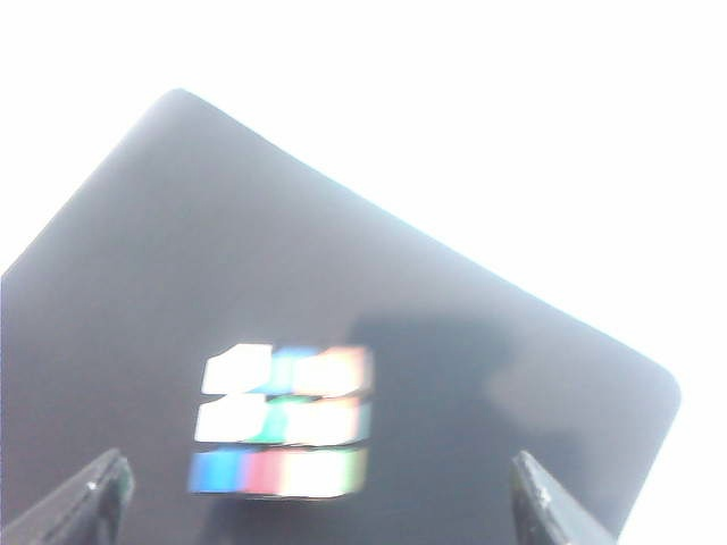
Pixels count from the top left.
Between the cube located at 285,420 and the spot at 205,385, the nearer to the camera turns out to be the cube located at 285,420.
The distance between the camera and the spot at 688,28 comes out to 328 mm.
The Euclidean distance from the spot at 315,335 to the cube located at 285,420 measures 73 mm.
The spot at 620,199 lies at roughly 301 mm from the camera.
